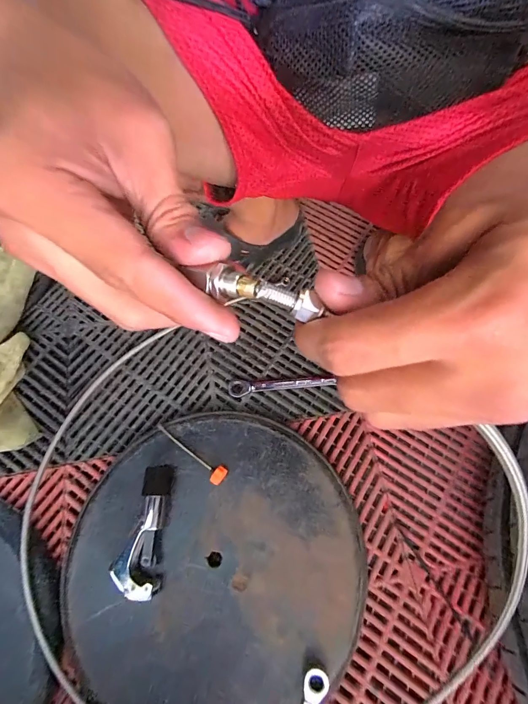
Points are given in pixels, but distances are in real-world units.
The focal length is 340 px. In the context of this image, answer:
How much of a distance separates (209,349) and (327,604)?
0.340 m

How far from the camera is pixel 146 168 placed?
119mm

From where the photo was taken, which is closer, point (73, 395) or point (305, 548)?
point (305, 548)

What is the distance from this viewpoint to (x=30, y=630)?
35.4 centimetres

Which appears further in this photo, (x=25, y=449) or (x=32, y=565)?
(x=25, y=449)

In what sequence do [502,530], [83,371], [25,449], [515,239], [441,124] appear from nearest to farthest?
[515,239], [441,124], [502,530], [25,449], [83,371]

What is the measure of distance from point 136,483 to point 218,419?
119 millimetres

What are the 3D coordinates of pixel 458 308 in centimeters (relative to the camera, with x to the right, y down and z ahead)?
(4.9, -1.1, 8.4)

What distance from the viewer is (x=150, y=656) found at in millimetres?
346

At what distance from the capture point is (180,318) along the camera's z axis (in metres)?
0.118

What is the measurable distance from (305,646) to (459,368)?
1.275ft

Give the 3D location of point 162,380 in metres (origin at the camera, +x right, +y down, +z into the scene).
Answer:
(-0.145, 0.041, 0.483)

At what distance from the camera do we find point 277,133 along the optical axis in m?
0.322

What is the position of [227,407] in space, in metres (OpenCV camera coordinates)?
(-0.051, 0.076, 0.469)

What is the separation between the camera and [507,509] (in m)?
0.333

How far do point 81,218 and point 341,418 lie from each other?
0.415 meters

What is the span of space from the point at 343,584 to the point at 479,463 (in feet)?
0.770

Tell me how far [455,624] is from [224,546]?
26.6 centimetres

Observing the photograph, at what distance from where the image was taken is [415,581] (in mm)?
386

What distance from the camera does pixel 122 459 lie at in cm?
42.3

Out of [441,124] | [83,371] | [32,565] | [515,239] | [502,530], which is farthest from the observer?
[83,371]

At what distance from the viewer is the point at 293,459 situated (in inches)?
16.39
